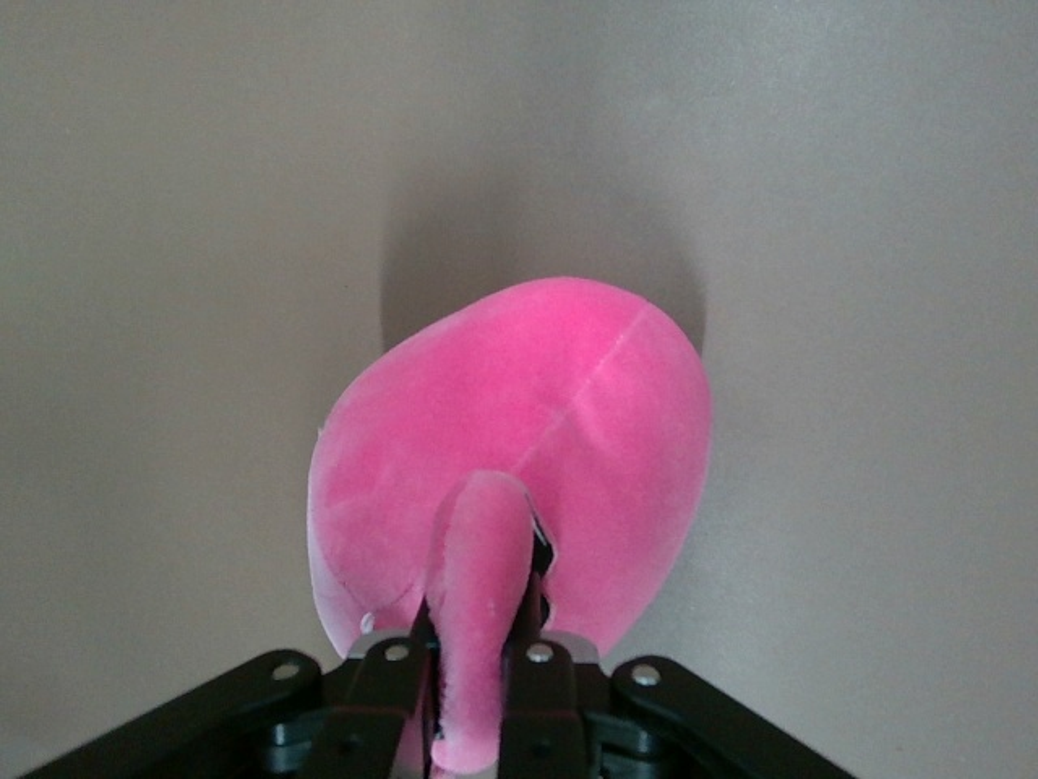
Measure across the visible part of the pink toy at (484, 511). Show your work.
Physical size: about 15.4 cm
Edges: (341, 651), (676, 325)
Apparent size = sqrt((676 - 341)^2 + (651 - 325)^2) = 467 px
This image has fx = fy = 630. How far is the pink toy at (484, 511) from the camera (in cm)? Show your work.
Distance = focal length * physical size / apparent size = 630 * 15.4 / 467 = 20.8 cm
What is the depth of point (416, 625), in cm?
13.3
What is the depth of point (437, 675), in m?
0.127
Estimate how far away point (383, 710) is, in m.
0.096
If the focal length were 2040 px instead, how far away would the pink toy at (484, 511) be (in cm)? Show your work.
Distance = focal length * physical size / apparent size = 2040 * 15.4 / 467 = 67.3 cm
